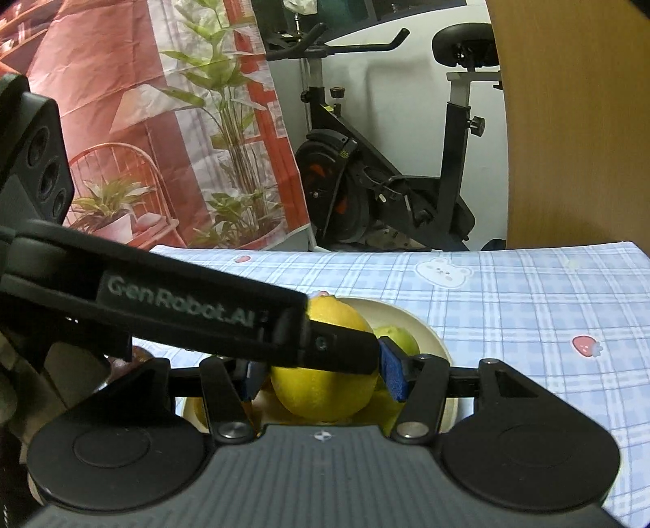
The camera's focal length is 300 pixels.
Q: What is the distance between the camera and the point at (232, 236), in centimetres?
A: 107.0
Q: Report the depth value at the point at (502, 333). (in centimetres)
A: 21.5
Q: In this picture, how far from the camera is the point at (248, 195), in centimetres?
A: 105.9
Q: For this image, is the point at (211, 329) less than 10 cm away from the camera?
A: Yes
Q: Out of the point at (504, 259) and the point at (498, 65), which one is the farther away?
A: point at (498, 65)
Q: How far does the camera sit from the point at (423, 371), in centimetres?
A: 8.7
Q: Determine the distance from the point at (423, 371) to the point at (232, 236). (in centimetres)
A: 105.7
